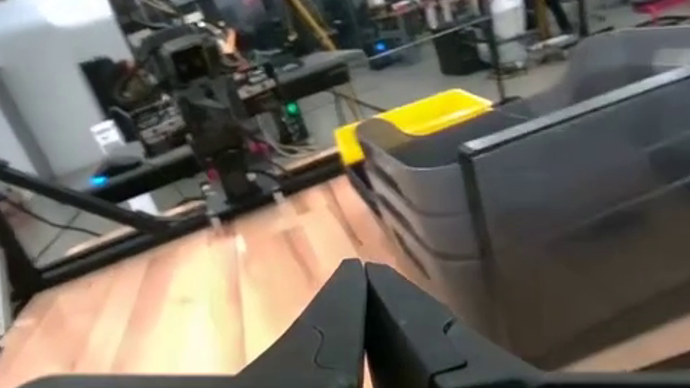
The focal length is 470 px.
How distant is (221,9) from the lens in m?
1.402

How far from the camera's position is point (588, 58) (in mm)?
339

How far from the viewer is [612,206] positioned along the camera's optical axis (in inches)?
8.87

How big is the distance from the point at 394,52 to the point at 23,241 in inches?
204.97

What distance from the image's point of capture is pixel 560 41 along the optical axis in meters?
4.573

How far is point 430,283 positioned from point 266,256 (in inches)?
13.63

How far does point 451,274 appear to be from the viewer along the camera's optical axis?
0.734 feet

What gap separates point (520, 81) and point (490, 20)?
3.452 feet

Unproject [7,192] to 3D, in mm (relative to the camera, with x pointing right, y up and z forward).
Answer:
(-513, 2, 681)

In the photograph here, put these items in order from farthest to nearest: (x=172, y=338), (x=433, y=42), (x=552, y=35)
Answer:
(x=433, y=42) > (x=552, y=35) > (x=172, y=338)

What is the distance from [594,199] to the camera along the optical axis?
8.65 inches

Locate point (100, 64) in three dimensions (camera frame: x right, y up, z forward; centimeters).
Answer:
(-275.1, 146.1, 509.3)

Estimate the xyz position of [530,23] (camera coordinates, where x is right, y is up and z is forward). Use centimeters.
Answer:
(185.8, 171.0, 475.1)

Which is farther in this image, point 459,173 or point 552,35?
point 552,35

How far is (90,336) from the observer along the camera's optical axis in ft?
1.705

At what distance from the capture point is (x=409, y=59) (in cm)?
561.4

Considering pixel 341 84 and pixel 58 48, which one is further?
pixel 58 48

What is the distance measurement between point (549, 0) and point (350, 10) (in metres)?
2.015

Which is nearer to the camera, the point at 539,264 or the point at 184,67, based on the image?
the point at 539,264

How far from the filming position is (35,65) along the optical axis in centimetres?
495.8

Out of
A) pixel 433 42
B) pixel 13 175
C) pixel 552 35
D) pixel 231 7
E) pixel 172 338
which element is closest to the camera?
pixel 172 338

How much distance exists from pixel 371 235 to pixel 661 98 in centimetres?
36.6

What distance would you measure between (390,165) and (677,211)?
0.481 feet
